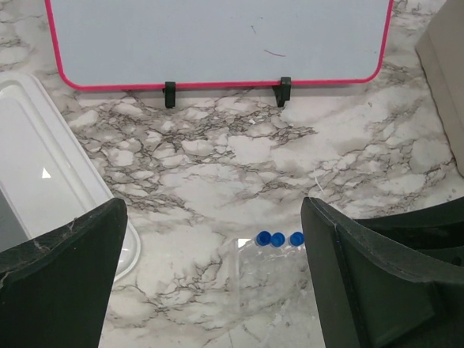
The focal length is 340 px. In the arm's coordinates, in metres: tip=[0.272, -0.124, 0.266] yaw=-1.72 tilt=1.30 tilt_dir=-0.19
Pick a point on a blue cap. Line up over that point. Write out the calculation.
Blue cap: at (277, 237)
Going straight down, the gripper lands at: (188, 274)
Offset right in the image ≈ 0.076 m
Offset up in the image ≈ 0.024 m
Image right, in the arm's axes = (cos(yaw), sin(yaw)) = (cos(-1.72), sin(-1.72)) = (-0.149, -0.989)
Image up, in the arm's axes = (-sin(yaw), cos(yaw)) = (0.989, -0.149)
Move = offset right × image right + offset up × image up = 0.076 × (-0.149, -0.989) + 0.024 × (0.989, -0.149) = (0.012, -0.079) m
Target = tip + move = (0.272, -0.124) + (0.012, -0.079) = (0.284, -0.203) m
Distance to move = √(0.012² + (-0.079)²) = 0.080 m
Already lined up (within 0.02 m)? 0.080 ≥ 0.02, so no
